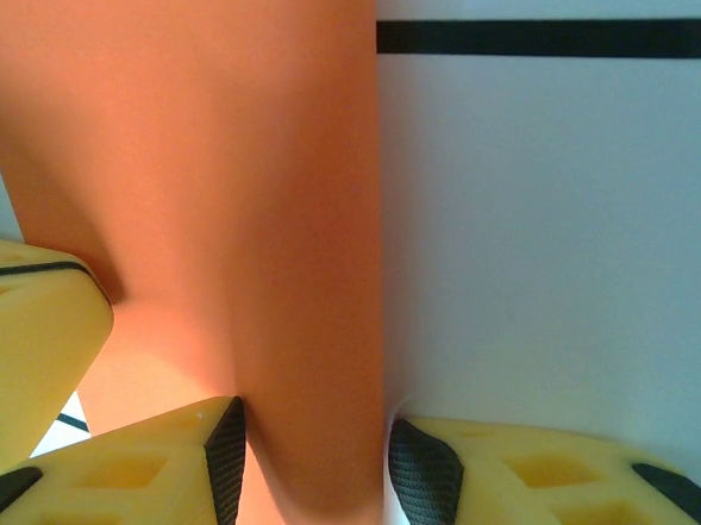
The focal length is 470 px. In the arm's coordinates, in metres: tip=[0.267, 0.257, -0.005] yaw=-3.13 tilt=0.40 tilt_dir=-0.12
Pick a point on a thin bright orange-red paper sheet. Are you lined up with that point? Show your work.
Thin bright orange-red paper sheet: at (242, 192)
Going straight down, the gripper lands at: (333, 417)
Gap right in the image ≈ -0.011 m
Gap up in the image ≈ 0.047 m
Image right, in the arm's axes = (cos(yaw), sin(yaw)) = (cos(-3.13), sin(-3.13)) = (-1.000, -0.012)
Image up, in the arm's axes = (-sin(yaw), cos(yaw)) = (0.012, -1.000)
Move = gap right × image right + gap up × image up = -0.011 × (-1.000, -0.012) + 0.047 × (0.012, -1.000) = (0.012, -0.047) m
New position = tip + move = (0.267, 0.257) + (0.012, -0.047) = (0.279, 0.210) m
Distance to move = √(0.012² + (-0.047)²) = 0.049 m
Lined up (within 0.02 m)? 0.049 ≥ 0.02, so no
